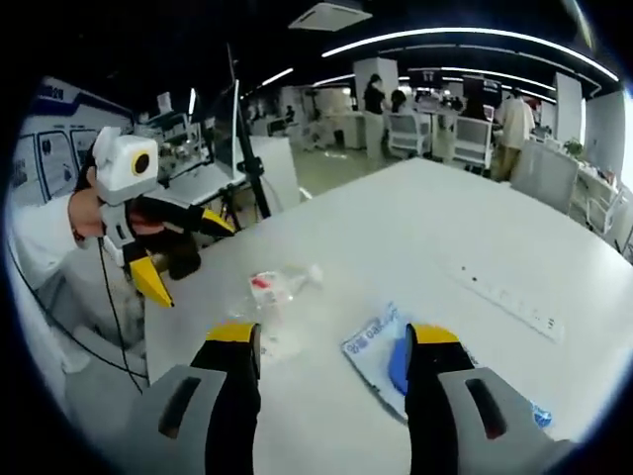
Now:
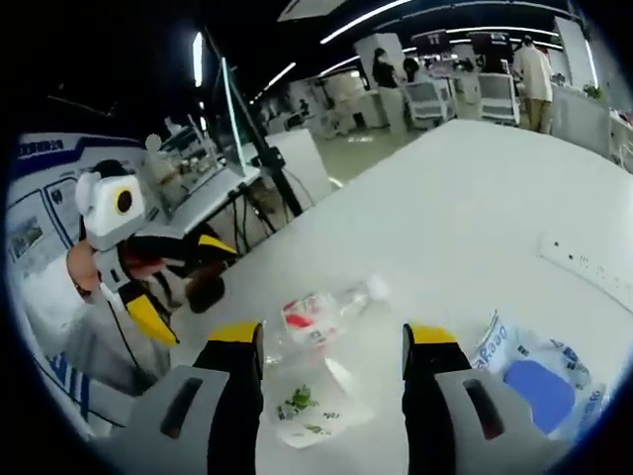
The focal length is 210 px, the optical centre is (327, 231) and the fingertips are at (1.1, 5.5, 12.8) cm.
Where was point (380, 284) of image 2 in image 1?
[317, 271]
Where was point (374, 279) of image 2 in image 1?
[313, 267]
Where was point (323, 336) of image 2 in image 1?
[275, 300]
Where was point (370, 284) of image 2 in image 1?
[310, 270]
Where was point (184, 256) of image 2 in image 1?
[184, 225]
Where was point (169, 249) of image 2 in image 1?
[173, 216]
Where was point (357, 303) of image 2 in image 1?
[300, 278]
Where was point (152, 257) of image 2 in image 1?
[155, 220]
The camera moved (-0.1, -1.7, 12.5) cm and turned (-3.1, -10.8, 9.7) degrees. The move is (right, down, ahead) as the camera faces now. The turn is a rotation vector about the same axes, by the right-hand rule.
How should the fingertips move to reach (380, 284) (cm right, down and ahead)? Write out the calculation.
Match in image 1: (317, 271)
Lens distortion: too large to triangulate
Depth by eye ≈ 21.8 cm
Right of the camera ≈ 5.7 cm
Down from the camera ≈ 5.8 cm
From the fingertips = (right, down, depth) - fingertips = (5.7, 5.8, 21.8) - (1.1, 5.5, 12.8) = (4.6, 0.3, 9.0) cm
Between the fingers? no
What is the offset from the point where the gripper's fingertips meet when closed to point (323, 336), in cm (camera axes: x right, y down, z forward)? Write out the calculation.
Match in image 1: (275, 300)
Lens distortion: too large to triangulate
Depth by eye ≈ 20.1 cm
Right of the camera ≈ -0.4 cm
Down from the camera ≈ 11.2 cm
From the fingertips = (right, down, depth) - fingertips = (-0.4, 11.2, 20.1) - (1.1, 5.5, 12.8) = (-1.5, 5.7, 7.3) cm
Between the fingers? no
